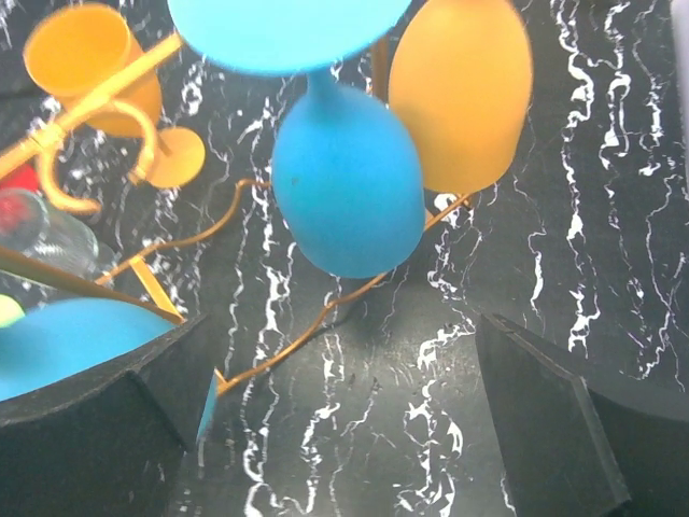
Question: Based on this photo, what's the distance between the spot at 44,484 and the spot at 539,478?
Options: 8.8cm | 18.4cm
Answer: 8.8cm

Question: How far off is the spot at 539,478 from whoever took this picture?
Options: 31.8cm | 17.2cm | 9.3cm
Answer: 9.3cm

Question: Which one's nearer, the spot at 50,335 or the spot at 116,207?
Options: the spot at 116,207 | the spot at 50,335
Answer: the spot at 50,335

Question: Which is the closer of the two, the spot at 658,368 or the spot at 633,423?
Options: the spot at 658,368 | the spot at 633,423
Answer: the spot at 633,423

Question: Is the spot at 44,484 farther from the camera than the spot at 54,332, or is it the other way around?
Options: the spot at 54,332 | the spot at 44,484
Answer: the spot at 54,332

